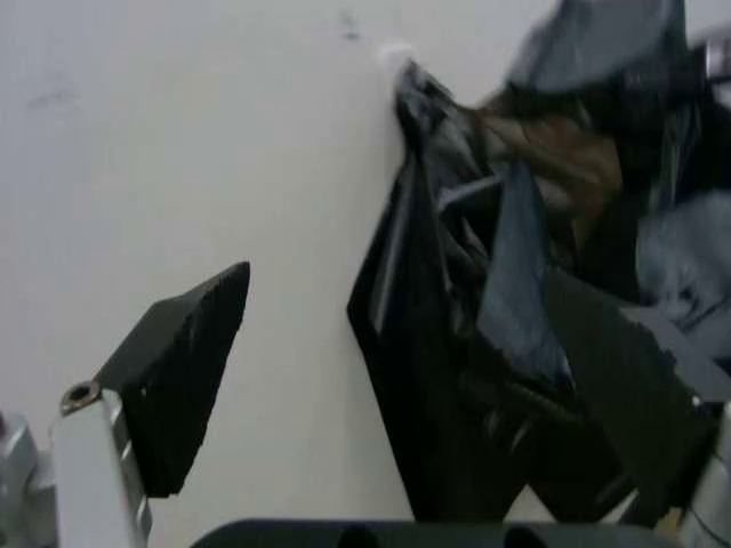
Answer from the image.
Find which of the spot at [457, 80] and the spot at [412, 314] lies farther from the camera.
spot at [457, 80]
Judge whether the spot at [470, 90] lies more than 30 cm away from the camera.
Yes.
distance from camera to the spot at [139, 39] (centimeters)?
32
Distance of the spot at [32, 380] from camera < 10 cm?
No.
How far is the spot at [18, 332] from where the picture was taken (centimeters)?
27
